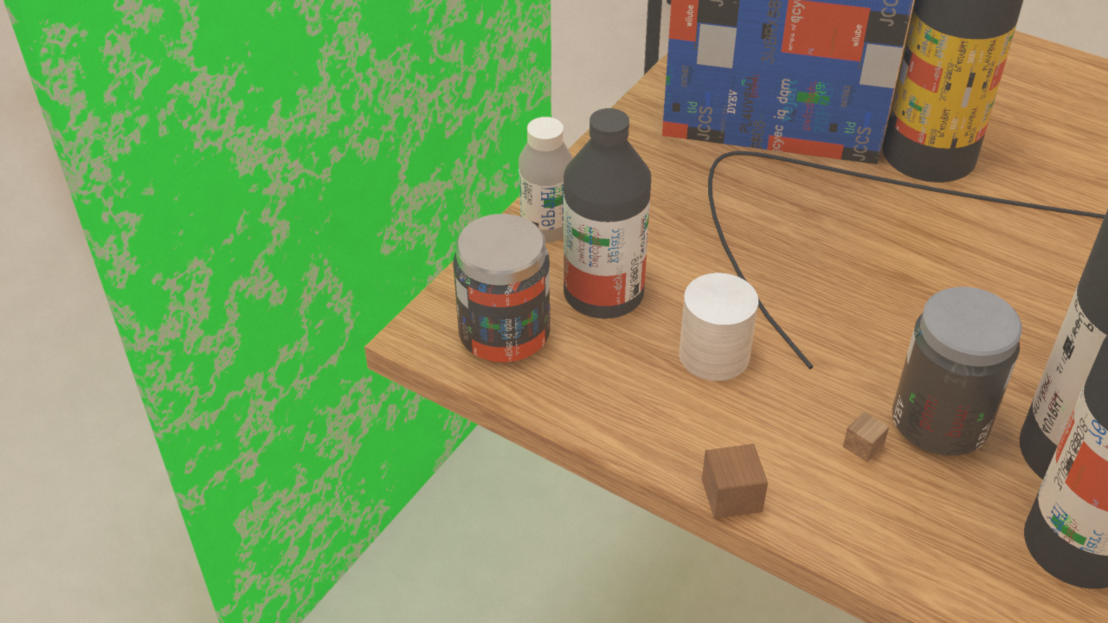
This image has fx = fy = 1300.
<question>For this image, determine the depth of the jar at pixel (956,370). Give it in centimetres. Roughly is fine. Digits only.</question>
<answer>91</answer>
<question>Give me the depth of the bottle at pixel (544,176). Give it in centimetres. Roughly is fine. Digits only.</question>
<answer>109</answer>
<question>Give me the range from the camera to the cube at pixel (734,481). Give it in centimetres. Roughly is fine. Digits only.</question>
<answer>91</answer>
